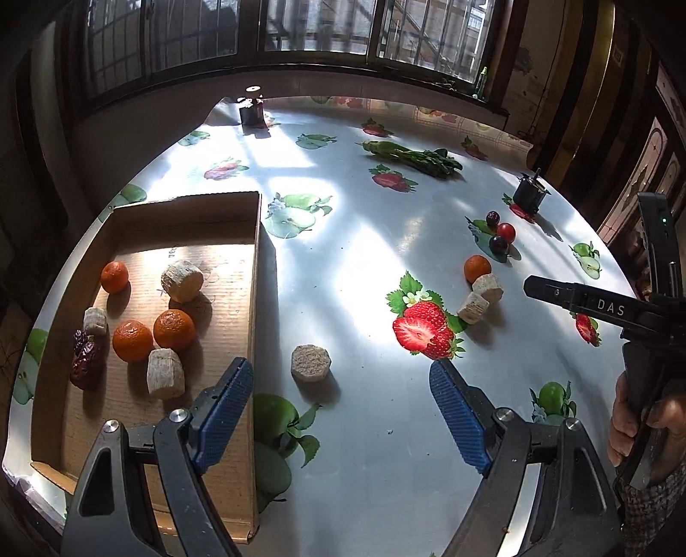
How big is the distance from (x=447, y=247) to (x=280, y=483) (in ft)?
0.944

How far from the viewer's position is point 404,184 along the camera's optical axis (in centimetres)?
37.6

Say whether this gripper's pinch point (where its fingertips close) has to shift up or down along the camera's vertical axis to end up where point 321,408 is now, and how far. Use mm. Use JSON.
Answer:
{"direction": "down", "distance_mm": 48}

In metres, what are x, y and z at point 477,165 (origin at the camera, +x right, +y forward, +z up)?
(0.313, 0.504, 0.285)

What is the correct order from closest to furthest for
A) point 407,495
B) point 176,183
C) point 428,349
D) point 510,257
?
point 407,495, point 428,349, point 510,257, point 176,183

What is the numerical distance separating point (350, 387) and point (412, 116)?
64.1 centimetres

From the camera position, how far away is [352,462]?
146 mm

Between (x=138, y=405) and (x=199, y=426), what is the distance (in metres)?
0.136

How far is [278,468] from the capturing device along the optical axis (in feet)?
0.453

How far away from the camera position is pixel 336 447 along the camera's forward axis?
152 mm

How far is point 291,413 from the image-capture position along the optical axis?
163 mm

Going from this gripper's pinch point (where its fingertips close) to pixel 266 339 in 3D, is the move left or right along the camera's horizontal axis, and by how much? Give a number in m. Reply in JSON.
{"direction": "left", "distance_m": 0.059}

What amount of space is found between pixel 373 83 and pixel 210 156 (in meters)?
0.966

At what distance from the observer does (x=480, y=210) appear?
14.44 inches

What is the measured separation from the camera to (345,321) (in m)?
0.215

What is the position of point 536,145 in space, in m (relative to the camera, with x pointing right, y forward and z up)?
(1.105, 1.027, 0.818)

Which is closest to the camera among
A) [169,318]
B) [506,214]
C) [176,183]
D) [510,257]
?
[169,318]

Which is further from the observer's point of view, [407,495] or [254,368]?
[254,368]

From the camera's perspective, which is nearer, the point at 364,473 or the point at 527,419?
the point at 364,473

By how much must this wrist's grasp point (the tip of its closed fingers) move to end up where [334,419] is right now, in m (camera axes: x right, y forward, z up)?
(-0.005, 0.034, -0.054)

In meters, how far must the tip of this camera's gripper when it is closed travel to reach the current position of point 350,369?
0.064

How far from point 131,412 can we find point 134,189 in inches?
12.73

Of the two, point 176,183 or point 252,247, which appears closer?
point 252,247

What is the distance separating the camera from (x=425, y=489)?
13.5 centimetres

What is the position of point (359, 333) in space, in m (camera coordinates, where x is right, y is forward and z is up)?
(0.014, 0.210, -0.036)

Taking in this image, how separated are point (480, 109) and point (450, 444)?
1.466 m

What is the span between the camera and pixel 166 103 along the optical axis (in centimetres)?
88.5
